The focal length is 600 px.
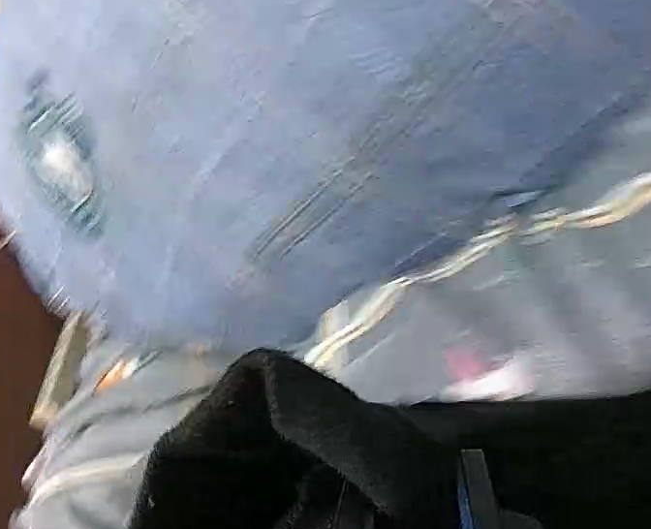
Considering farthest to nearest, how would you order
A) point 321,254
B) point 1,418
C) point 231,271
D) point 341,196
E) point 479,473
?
point 1,418, point 231,271, point 321,254, point 341,196, point 479,473

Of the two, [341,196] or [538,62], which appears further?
[341,196]

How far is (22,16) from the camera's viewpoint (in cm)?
45.9

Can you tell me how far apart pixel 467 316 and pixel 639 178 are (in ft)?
0.374

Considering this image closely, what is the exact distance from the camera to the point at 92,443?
0.573m

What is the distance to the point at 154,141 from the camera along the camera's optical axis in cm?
45.1

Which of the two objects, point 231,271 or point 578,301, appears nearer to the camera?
point 578,301

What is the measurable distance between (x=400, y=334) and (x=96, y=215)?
33.8 cm

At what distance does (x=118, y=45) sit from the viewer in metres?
0.415

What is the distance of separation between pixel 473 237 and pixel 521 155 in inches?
2.69

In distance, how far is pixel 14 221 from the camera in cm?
64.9

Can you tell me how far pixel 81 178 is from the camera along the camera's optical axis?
52.9 centimetres

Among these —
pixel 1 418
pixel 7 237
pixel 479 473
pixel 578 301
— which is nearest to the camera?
pixel 479 473

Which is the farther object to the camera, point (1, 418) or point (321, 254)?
point (1, 418)

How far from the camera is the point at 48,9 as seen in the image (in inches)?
17.05

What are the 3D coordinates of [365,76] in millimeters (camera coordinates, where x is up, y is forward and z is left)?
(110, 337, -21)

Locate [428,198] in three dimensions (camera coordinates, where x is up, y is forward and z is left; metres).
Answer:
(0.042, 0.374, -0.065)

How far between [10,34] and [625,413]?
1.890 ft

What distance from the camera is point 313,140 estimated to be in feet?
1.249

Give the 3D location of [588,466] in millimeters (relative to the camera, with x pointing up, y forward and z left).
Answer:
(-60, 158, -77)

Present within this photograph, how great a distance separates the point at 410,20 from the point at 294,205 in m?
0.162

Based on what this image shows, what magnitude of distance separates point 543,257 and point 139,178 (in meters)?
0.343

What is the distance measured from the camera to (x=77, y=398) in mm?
639
